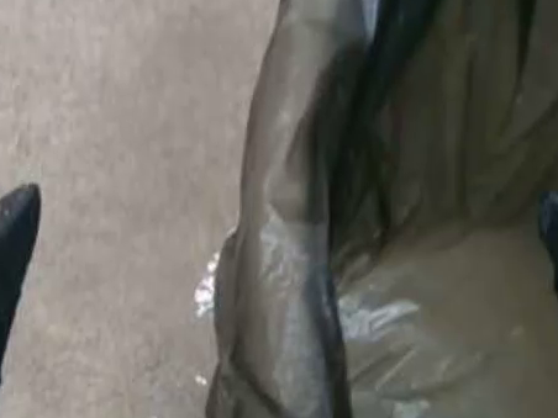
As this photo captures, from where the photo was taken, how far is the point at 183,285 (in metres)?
0.352

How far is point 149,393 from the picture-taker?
322 mm

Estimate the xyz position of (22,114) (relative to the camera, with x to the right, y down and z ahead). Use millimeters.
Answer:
(-158, -44, 362)

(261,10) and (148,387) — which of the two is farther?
(261,10)

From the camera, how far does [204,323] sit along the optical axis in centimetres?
34.8

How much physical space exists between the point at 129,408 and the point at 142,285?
2.14 inches

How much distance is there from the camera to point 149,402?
1.050 feet

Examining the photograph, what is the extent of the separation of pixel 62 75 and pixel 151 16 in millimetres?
71

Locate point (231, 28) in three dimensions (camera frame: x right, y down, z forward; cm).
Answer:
(-3.4, -9.5, 42.7)

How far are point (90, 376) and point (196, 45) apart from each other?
18.7cm

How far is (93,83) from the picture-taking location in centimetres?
38.2

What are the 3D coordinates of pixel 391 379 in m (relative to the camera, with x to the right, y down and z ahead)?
(0.061, 0.070, 0.338)

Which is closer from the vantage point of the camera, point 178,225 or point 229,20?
point 178,225

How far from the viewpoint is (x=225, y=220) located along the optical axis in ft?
1.235

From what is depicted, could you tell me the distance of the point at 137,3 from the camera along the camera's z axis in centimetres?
41.3

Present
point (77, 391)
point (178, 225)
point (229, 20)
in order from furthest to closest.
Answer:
1. point (229, 20)
2. point (178, 225)
3. point (77, 391)

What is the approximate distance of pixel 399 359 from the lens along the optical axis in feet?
1.112

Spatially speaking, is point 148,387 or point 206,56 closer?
point 148,387

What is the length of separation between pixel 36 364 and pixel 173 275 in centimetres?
8.5

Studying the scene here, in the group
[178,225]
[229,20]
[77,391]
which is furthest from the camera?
[229,20]

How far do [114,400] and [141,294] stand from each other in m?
0.048

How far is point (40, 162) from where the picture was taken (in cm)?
35.4

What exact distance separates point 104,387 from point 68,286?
0.048 meters
